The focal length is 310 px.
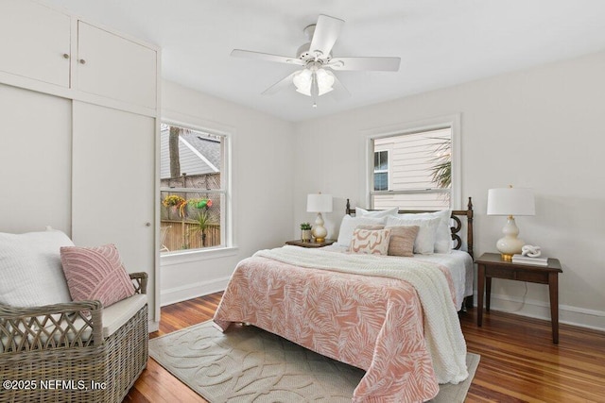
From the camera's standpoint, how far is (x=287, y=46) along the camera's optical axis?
274cm

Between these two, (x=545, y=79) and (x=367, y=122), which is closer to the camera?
(x=545, y=79)

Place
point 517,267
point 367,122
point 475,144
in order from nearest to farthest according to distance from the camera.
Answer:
point 517,267 → point 475,144 → point 367,122

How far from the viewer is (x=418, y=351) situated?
1.70 metres

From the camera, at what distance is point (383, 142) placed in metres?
4.30

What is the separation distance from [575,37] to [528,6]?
2.62ft

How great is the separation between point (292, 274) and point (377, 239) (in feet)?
3.63

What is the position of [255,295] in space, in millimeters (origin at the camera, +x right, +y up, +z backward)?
(-388, -785, -2541)

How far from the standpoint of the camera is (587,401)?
177cm

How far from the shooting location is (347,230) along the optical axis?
12.2 ft

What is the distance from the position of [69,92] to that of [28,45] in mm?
342

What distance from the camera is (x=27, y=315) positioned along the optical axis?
1.46m

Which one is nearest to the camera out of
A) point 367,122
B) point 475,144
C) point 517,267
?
point 517,267

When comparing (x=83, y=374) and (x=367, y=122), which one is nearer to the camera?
(x=83, y=374)

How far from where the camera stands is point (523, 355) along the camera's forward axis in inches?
91.1

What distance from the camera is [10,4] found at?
79.5 inches

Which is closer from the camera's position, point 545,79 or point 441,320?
point 441,320

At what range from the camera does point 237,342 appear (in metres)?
2.53

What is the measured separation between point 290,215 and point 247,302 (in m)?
2.65

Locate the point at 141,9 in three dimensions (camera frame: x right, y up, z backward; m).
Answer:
(-1.19, 1.42, -2.26)

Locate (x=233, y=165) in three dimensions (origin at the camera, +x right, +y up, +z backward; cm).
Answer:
(-96, 50, -423)

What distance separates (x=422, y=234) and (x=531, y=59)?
200 centimetres

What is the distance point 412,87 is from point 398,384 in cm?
319
